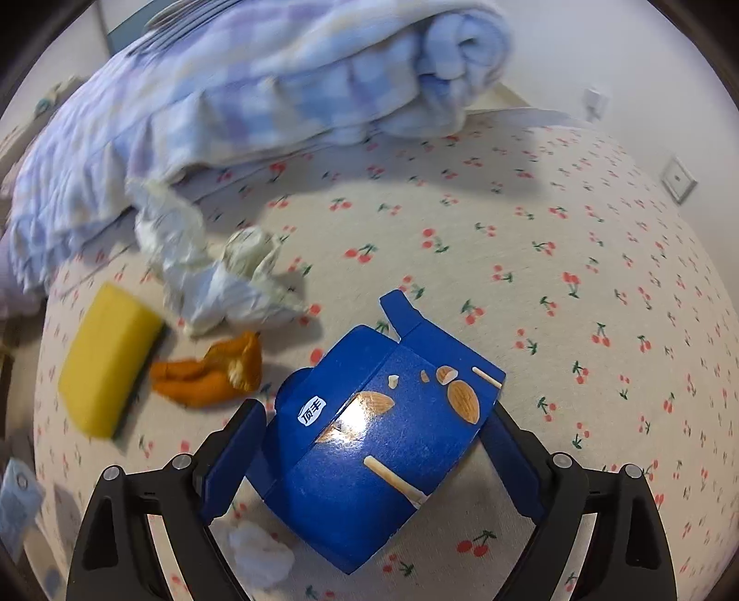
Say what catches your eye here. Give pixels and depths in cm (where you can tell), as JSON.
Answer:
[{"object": "cherry-print mat", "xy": [531, 222], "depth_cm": 16.0}, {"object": "yellow sponge", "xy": [106, 360]}, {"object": "white tissue wad", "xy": [258, 555], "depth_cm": 8.8}, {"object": "flattened blue snack box", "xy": [378, 444], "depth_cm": 9.5}]

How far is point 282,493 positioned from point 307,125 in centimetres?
20.2

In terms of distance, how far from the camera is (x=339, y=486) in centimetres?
9.0

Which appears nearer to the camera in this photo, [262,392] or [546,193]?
[262,392]

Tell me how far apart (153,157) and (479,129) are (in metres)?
0.274

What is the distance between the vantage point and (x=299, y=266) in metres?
0.153

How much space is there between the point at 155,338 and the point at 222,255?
7.5 cm

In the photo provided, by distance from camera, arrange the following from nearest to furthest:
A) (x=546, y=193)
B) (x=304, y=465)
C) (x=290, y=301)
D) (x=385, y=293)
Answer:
(x=304, y=465)
(x=290, y=301)
(x=385, y=293)
(x=546, y=193)

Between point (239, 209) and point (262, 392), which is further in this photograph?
point (239, 209)

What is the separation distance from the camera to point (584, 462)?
0.098 metres

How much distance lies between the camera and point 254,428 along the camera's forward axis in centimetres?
9.4

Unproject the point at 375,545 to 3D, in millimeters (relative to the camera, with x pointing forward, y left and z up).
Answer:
(79, -1, -78)

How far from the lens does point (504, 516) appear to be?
0.308 ft

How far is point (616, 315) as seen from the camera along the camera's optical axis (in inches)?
5.05

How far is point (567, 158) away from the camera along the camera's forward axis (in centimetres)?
19.8

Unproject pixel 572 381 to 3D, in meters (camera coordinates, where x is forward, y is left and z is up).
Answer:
(0.116, -0.102, -0.028)

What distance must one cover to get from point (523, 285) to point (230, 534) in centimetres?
19.6

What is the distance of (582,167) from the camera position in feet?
0.633
